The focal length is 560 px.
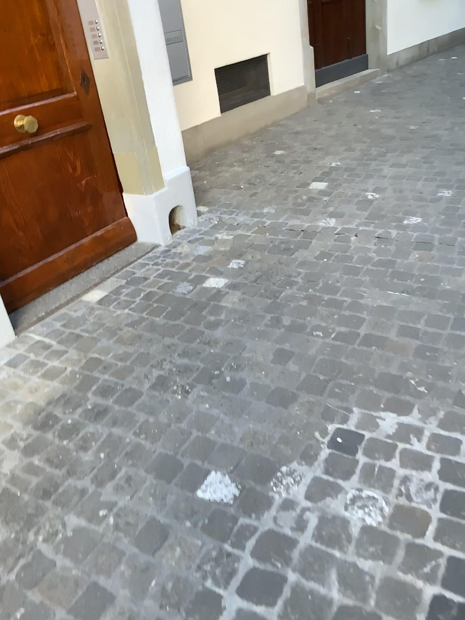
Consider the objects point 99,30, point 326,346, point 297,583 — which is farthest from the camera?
point 99,30

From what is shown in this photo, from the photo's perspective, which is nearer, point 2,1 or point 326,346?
point 326,346

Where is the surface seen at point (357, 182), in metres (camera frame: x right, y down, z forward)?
(0.83, -0.85, 3.67)

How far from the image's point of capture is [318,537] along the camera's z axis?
1439 mm

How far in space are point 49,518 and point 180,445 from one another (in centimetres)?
43

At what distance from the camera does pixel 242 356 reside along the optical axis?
217 centimetres

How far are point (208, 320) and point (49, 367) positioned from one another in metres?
0.69

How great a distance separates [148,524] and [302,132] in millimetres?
3942

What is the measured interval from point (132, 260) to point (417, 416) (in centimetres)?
181

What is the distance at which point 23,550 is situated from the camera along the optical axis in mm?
1524

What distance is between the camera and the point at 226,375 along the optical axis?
2.08 meters

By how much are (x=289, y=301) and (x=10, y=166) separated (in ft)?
4.64

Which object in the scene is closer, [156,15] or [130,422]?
[130,422]

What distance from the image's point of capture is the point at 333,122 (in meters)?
4.94

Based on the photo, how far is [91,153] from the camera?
290 cm

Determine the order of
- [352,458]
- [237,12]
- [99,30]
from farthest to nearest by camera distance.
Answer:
1. [237,12]
2. [99,30]
3. [352,458]

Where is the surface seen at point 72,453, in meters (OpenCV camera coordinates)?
(-0.52, 0.47, 1.82)

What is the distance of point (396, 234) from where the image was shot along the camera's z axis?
2930mm

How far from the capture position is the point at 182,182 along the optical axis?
126 inches

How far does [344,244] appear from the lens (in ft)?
9.50

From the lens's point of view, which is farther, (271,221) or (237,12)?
(237,12)

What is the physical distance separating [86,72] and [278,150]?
1994mm

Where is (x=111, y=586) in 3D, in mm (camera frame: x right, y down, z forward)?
(-299, 687, 1394)
